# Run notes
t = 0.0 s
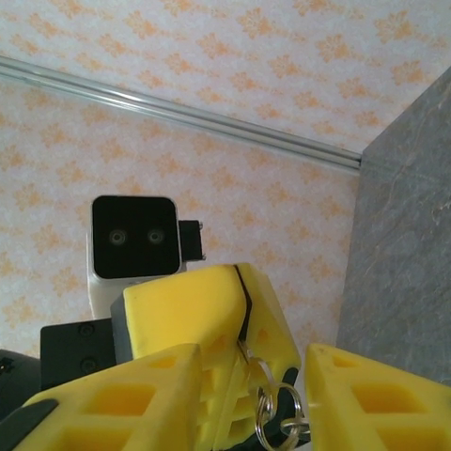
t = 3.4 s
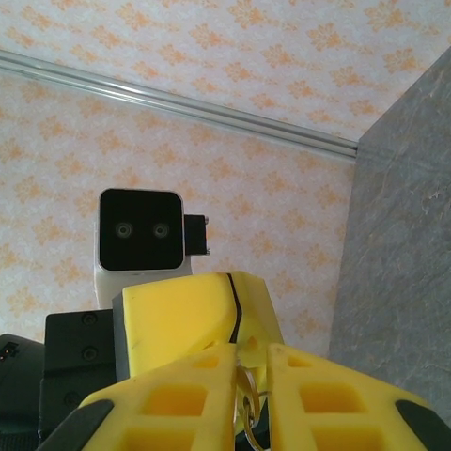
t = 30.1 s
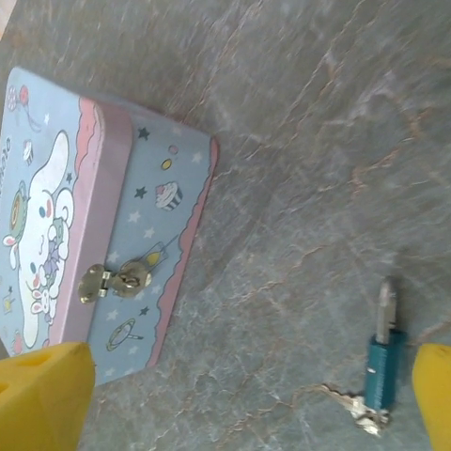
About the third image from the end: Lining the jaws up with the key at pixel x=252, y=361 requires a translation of 0.001 m left and 0.006 m down.
